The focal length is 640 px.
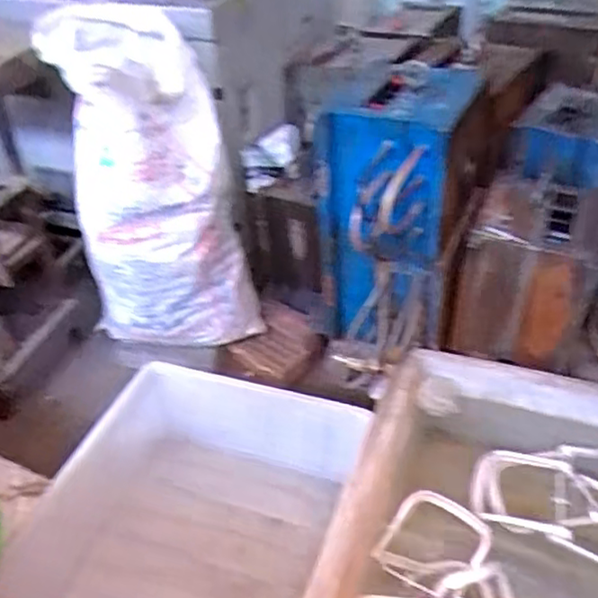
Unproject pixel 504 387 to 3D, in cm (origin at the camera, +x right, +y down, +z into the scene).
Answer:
(42.4, 18.1, 131.3)

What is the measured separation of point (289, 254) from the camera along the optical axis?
1718 mm

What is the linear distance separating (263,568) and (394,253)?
70.9cm

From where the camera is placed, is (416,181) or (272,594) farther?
(272,594)

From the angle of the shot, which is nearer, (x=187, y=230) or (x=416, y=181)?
(x=416, y=181)

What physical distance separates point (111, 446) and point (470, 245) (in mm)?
944

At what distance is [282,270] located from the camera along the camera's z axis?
1.758 metres

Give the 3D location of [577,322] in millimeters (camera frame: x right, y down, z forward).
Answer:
(618, 52, 1411)

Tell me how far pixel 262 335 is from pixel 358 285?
0.339 meters

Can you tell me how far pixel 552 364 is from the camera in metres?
1.472

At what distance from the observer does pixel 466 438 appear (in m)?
1.362

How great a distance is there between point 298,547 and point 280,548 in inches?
1.56

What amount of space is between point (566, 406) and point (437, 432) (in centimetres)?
27.3

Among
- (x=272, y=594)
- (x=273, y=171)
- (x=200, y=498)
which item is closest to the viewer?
(x=272, y=594)

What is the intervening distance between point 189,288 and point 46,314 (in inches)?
31.45

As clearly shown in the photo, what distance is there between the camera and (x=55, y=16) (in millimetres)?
1384

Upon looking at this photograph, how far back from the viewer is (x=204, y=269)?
1.461m

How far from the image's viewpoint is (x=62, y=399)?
5.980ft

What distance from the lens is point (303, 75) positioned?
1698 mm

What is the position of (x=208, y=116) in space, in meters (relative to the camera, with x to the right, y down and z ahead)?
(-0.228, -0.459, 1.604)

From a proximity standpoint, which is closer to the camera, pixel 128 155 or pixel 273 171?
pixel 128 155

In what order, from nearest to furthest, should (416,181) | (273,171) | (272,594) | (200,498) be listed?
(416,181) → (272,594) → (200,498) → (273,171)

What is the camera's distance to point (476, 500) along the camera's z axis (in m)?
1.275
